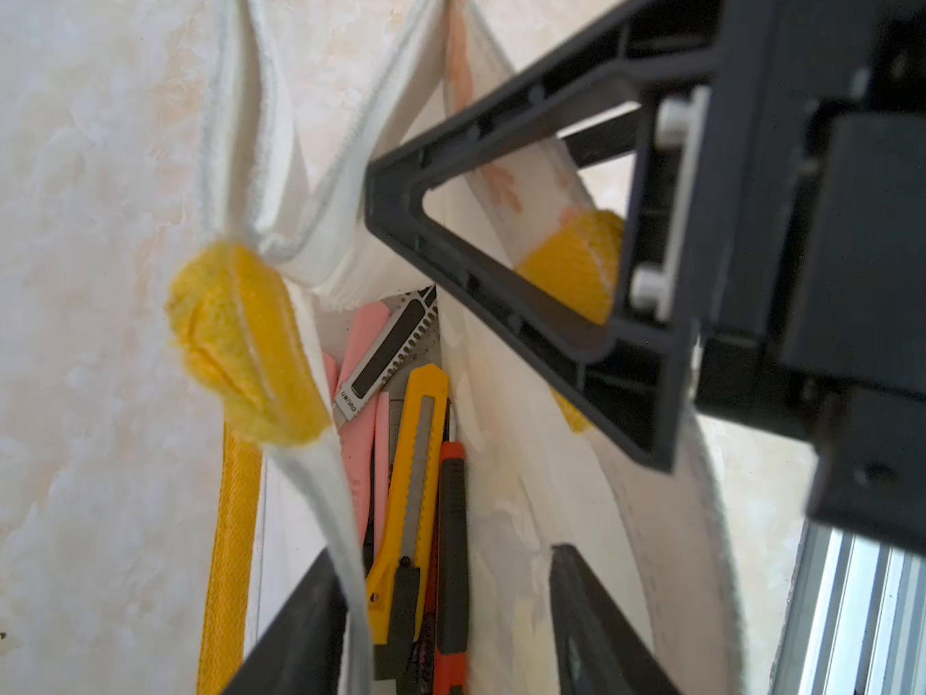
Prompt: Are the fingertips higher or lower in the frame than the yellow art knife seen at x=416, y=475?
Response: lower

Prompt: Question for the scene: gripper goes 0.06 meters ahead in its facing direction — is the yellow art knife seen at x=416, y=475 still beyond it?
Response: yep

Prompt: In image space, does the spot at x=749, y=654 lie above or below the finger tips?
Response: below

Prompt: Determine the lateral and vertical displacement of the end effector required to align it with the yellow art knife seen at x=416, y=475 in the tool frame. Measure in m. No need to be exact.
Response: left 0.02 meters, then down 0.11 meters

